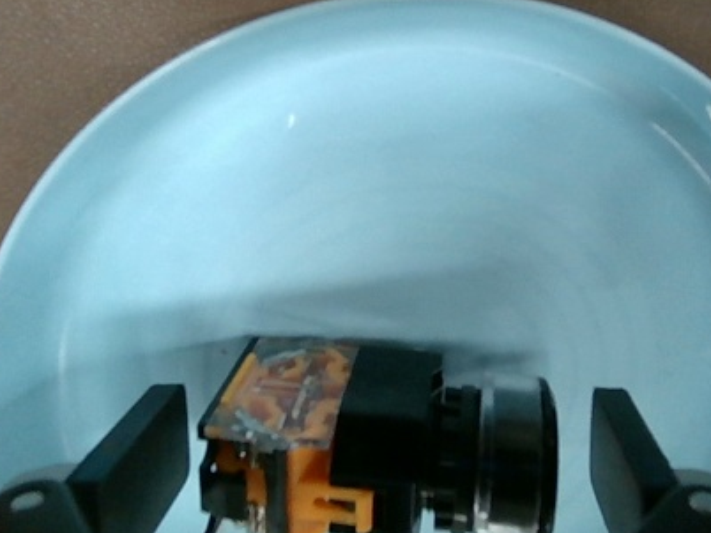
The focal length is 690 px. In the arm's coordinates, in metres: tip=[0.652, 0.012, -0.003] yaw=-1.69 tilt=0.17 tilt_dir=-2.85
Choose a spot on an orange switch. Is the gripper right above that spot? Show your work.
Orange switch: pixel (375, 459)
Spot straight below the gripper: (388, 424)
Offset right in the picture ≈ -0.002 m
Offset up in the picture ≈ 0.017 m (measured in the arm's xy plane; from this camera angle, the point appears below the landing spot)
Picture right, in the arm's axes = (cos(yaw), sin(yaw)) = (cos(-1.69), sin(-1.69)) = (-0.119, -0.993)
Picture up, in the arm's axes = (-sin(yaw), cos(yaw)) = (0.993, -0.119)
Move = offset right * picture right + offset up * picture up = -0.002 * (-0.119, -0.993) + 0.017 * (0.993, -0.119) = (0.017, 0.000) m
New position = tip + move = (0.652, 0.012) + (0.017, 0.000) = (0.669, 0.012) m
Distance to move = sqrt(0.017^2 + 0.000^2) = 0.017 m
Lined up (within 0.02 m)? 0.017 < 0.02, so yes
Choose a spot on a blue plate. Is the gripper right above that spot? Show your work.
Blue plate: pixel (444, 160)
Spot straight below the gripper: (388, 424)
Offset right in the picture ≈ 0.014 m
Offset up in the picture ≈ 0.066 m
Picture right, in the arm's axes = (cos(yaw), sin(yaw)) = (cos(-1.69), sin(-1.69)) = (-0.119, -0.993)
Picture up, in the arm's axes = (-sin(yaw), cos(yaw)) = (0.993, -0.119)
Move = offset right * picture right + offset up * picture up = 0.014 * (-0.119, -0.993) + 0.066 * (0.993, -0.119) = (0.064, -0.022) m
New position = tip + move = (0.652, 0.012) + (0.064, -0.022) = (0.716, -0.010) m
Distance to move = sqrt(0.064^2 + (-0.022)^2) = 0.068 m
Lined up (within 0.02 m)? 0.068 >= 0.02, so no
